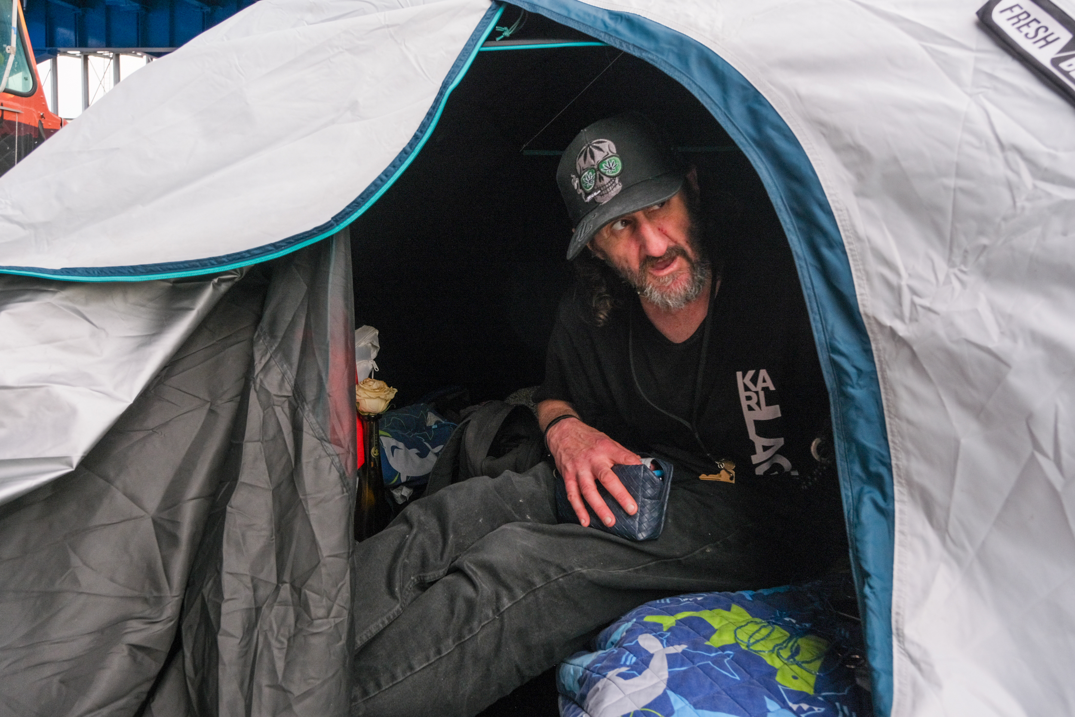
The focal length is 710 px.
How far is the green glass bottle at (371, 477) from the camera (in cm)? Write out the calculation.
Opposite edges: (373, 415), (373, 535)
True span ≈ 26.1 cm
Apparent span = 535 − 415 = 120 px
Distance from the camera = focal length × true span ÷ apparent span = 710 × 26.1 ÷ 120 = 154.4 cm
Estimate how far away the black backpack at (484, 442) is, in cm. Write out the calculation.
Opposite edges: (428, 480), (545, 451)
True span ≈ 26.1 cm
Apparent span = √((545 − 428)² + (480 − 451)²) = 121 px
Distance from the camera = focal length × true span ÷ apparent span = 710 × 26.1 ÷ 121 = 153.1 cm
